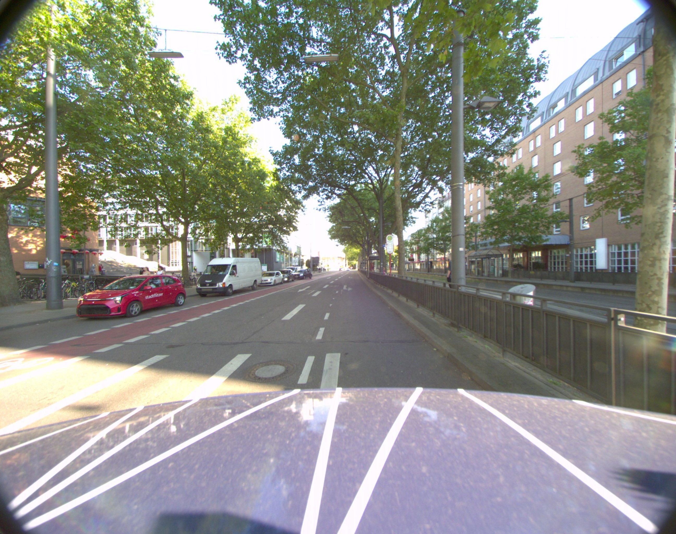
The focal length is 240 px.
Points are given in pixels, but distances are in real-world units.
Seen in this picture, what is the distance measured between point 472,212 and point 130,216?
6198 cm

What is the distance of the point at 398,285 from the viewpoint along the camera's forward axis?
10.3m

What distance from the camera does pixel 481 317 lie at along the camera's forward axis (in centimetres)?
396

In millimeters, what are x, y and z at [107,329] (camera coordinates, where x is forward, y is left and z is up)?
(7271, 7100, -1831)

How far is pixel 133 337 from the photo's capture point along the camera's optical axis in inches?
247

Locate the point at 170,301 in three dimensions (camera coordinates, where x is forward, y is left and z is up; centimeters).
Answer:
(1023, 726, -134)

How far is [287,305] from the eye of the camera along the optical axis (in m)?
10.8

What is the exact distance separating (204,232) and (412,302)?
31.3 metres

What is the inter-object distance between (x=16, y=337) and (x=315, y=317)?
27.1 ft

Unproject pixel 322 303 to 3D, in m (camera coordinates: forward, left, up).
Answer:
(11.14, 0.79, -1.59)

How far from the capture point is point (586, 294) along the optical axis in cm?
1350

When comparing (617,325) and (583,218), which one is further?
(583,218)

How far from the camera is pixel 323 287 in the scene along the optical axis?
64.4 feet

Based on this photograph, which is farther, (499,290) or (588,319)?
(499,290)

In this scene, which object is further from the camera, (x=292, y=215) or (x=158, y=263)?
(x=158, y=263)

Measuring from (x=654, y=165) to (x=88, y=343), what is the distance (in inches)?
403

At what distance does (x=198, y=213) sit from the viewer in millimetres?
21941

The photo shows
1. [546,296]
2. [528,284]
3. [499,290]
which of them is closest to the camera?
[546,296]

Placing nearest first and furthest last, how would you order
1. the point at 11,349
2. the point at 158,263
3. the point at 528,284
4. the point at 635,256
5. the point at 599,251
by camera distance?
the point at 11,349 → the point at 528,284 → the point at 635,256 → the point at 599,251 → the point at 158,263

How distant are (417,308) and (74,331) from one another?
34.4ft

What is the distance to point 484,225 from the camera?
86.3ft

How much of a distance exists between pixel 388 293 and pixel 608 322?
25.5ft

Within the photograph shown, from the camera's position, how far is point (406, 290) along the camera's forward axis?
9.07m
